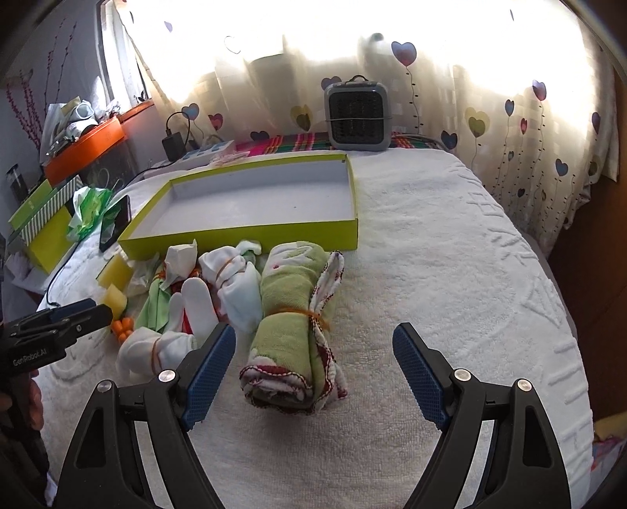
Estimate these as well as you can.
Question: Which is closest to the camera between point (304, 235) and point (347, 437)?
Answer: Point (347, 437).

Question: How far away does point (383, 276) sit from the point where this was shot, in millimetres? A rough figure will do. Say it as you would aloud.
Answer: One hundred eighty-nine millimetres.

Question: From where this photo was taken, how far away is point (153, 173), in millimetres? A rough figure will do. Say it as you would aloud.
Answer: Four hundred eighty-three millimetres.

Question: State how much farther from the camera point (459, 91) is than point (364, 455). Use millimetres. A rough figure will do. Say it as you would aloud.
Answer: Two hundred sixty-two millimetres.

